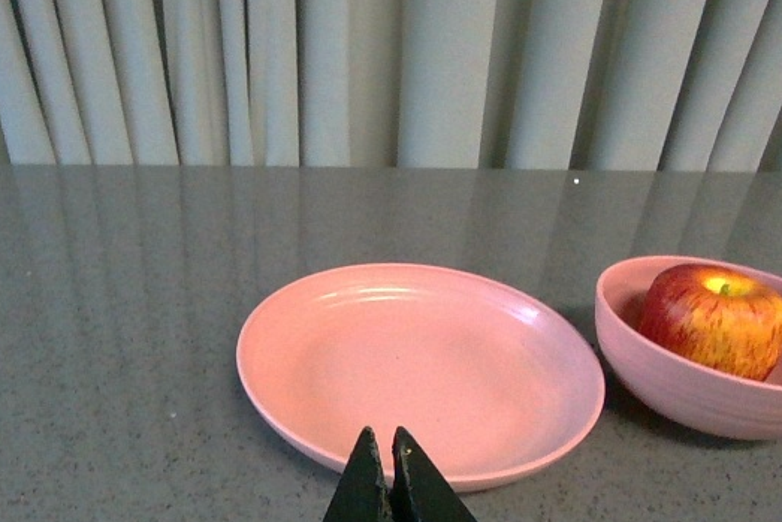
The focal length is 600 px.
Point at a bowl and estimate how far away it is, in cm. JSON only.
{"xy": [715, 403], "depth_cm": 27.2}
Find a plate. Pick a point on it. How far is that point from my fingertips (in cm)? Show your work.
Where the fingertips would meet: pixel (370, 436), depth ≈ 10.2 cm
Plate: pixel (443, 353), depth ≈ 36.2 cm
Ahead = object depth - fingertip depth = 36.2 - 10.2 = 26.0 cm
Right of the fingertips ≈ 6.7 cm
Down from the fingertips ≈ 0.4 cm
Distance = √(ahead² + right² + down²) = √(26.0² + 6.7² + 0.4²) = 26.9 cm
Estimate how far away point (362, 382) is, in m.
0.34
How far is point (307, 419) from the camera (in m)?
0.31
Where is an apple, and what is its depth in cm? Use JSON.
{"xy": [718, 317], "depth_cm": 30.1}
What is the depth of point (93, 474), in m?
0.28
